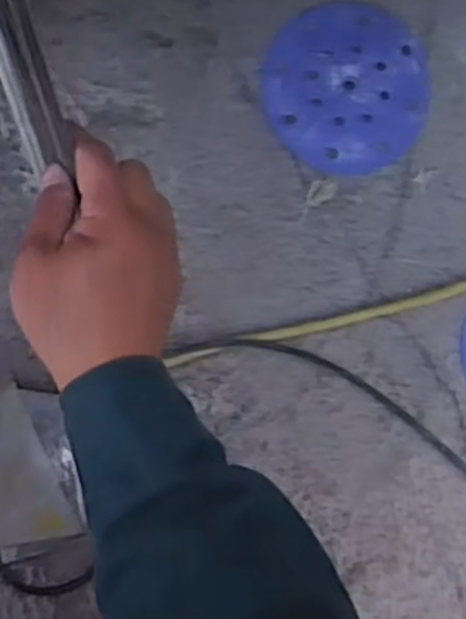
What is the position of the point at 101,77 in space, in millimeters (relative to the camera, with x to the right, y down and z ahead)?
(-110, -192, 706)

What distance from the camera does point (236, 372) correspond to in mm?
706

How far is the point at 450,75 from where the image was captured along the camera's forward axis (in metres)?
0.742

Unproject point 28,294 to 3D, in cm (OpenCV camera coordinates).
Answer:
(-10.3, -0.7, 41.8)

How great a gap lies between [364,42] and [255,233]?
0.187 meters

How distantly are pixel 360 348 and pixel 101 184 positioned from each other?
34.8 cm

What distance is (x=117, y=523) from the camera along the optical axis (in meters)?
0.402

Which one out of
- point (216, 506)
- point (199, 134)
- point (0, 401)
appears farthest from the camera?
point (199, 134)

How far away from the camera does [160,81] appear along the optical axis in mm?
707

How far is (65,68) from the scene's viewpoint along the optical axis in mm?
710

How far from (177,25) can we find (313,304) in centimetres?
26.0

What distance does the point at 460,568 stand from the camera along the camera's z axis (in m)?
0.710

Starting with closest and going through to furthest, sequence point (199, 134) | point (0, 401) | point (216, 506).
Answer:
point (216, 506), point (0, 401), point (199, 134)

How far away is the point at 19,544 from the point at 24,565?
2.2 cm

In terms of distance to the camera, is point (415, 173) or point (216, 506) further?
point (415, 173)

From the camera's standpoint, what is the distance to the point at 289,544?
415 mm

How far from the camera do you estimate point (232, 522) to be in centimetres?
39.2

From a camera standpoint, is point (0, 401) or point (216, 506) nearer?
point (216, 506)

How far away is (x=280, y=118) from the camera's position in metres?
0.715

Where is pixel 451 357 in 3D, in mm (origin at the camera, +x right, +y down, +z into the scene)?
(191, 42, 720)

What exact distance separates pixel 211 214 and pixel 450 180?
0.211 m

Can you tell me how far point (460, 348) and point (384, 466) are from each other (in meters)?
0.123
